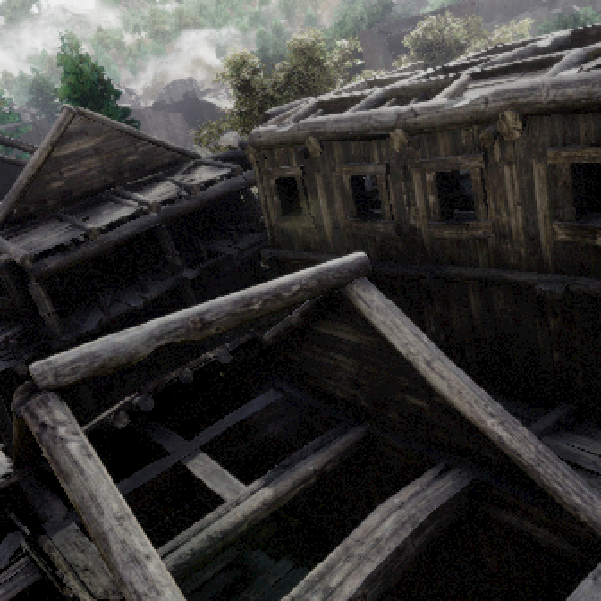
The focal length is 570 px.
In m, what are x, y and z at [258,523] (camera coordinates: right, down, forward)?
(-0.62, 3.28, 8.43)

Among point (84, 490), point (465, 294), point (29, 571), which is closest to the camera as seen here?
point (84, 490)

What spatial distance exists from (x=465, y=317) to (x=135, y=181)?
14943 millimetres

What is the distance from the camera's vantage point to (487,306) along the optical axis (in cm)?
1031

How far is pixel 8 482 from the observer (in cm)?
913

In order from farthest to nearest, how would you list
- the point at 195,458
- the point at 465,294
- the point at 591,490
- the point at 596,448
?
1. the point at 465,294
2. the point at 195,458
3. the point at 596,448
4. the point at 591,490

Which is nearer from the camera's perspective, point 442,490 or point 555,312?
point 442,490

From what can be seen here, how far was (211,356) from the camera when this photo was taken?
10818 mm

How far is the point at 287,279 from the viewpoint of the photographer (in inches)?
328

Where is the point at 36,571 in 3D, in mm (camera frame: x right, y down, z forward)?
(-3478, 3570, 7521)

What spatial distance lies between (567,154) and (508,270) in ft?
7.38

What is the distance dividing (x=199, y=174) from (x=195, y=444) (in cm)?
1409

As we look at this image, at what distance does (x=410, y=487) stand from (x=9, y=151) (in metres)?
43.1

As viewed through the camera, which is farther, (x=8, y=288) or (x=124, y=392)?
(x=124, y=392)

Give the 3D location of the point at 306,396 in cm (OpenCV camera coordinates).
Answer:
(12, 183, 1095)

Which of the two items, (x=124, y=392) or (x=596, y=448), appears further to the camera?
(x=124, y=392)

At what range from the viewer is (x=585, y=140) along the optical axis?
26.1 feet

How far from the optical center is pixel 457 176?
15050mm

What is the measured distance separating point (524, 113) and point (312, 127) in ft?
15.1

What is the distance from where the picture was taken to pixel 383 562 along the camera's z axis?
6960 millimetres

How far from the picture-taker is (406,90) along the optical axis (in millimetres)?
12295

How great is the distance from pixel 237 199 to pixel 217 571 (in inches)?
703

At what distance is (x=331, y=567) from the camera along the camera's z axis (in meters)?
7.03
